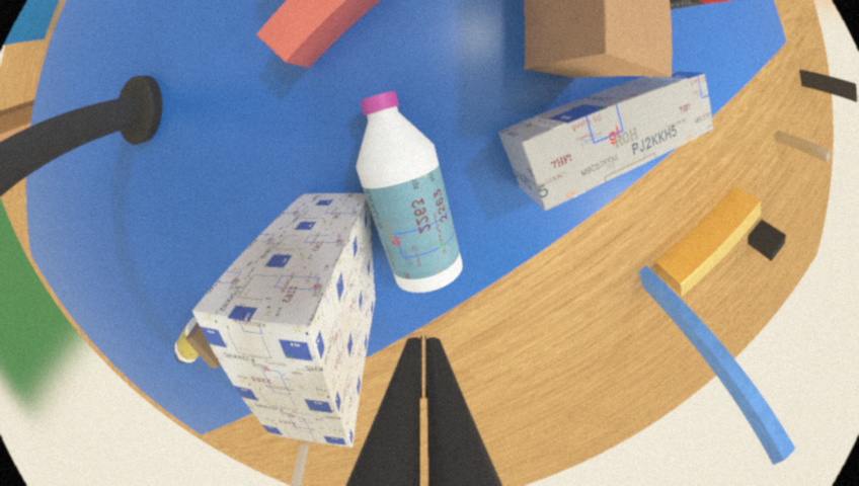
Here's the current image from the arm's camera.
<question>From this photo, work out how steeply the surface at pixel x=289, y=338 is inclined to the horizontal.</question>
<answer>0°</answer>
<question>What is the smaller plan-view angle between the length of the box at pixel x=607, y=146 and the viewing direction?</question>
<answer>68°</answer>
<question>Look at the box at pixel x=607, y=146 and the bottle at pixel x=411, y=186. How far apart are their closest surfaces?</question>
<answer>0.07 metres</answer>
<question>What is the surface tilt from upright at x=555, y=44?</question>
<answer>0°</answer>
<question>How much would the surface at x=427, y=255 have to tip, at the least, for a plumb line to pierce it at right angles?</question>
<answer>12°</answer>
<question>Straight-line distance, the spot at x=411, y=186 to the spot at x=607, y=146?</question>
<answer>0.17 metres</answer>
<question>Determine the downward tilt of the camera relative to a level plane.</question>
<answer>62°</answer>
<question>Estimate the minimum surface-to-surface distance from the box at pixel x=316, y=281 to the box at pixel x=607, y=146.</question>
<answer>0.14 metres</answer>
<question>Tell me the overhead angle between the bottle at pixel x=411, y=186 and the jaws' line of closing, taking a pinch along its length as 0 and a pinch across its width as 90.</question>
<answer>75°</answer>
